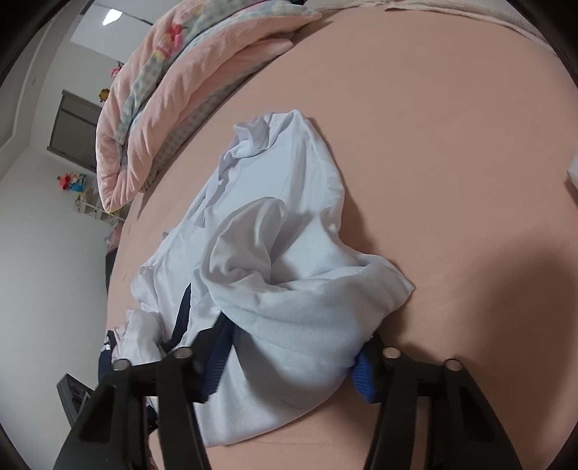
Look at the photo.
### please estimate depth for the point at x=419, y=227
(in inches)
roughly 3.9 in

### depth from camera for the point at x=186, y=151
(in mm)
roughly 519 mm

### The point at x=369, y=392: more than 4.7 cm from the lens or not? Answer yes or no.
yes

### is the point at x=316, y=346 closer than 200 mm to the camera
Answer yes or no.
yes

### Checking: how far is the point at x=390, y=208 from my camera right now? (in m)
roughly 0.114 m

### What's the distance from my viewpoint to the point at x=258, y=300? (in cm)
roughly 9.2 cm

